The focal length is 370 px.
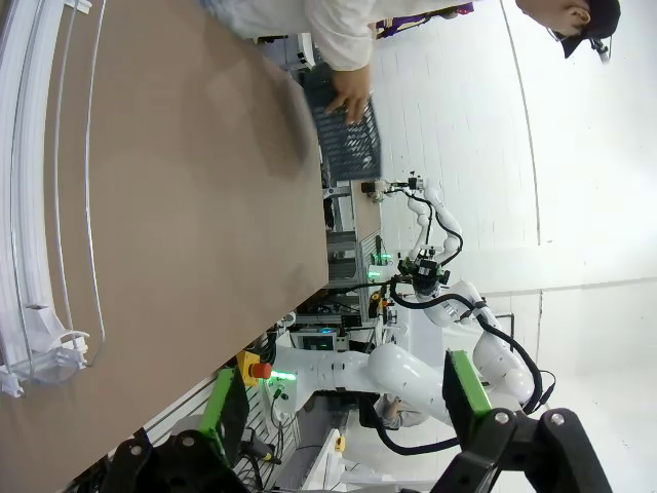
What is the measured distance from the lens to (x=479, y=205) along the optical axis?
3922mm

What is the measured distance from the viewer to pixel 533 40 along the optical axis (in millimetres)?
3410

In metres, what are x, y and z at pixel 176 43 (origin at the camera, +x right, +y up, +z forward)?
(-0.224, 0.305, 0.454)

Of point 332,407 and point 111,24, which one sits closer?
point 111,24

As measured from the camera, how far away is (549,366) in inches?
151.26

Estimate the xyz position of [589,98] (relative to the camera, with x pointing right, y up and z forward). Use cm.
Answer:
(299.9, 177.6, 329.4)

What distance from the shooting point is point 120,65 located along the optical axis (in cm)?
35.5

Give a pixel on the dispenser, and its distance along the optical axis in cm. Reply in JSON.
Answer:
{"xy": [41, 205], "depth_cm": 26.6}

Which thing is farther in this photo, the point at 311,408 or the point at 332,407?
the point at 332,407

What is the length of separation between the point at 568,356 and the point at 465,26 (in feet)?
13.581

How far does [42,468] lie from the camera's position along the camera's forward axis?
225 millimetres

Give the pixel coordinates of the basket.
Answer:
(349, 134)

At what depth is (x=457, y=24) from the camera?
3.667m

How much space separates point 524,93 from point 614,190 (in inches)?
60.21

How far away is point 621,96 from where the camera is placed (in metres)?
3.128

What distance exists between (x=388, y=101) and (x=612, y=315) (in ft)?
12.223

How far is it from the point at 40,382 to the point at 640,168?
498.0 centimetres

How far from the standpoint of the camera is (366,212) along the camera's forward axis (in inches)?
113.36

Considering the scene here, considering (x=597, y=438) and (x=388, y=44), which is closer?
(x=597, y=438)
